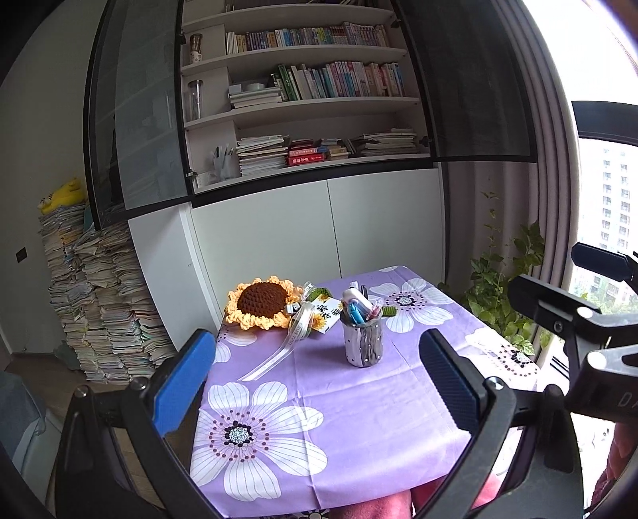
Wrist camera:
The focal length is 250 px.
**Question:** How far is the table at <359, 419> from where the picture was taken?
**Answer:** roughly 30.5 cm

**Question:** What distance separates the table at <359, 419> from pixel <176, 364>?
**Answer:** roughly 31.9 cm

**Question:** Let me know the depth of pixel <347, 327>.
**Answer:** roughly 39.3 cm

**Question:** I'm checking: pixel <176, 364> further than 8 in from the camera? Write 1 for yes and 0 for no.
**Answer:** 0

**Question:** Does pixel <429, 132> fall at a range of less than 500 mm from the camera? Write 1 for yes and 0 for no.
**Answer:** 0

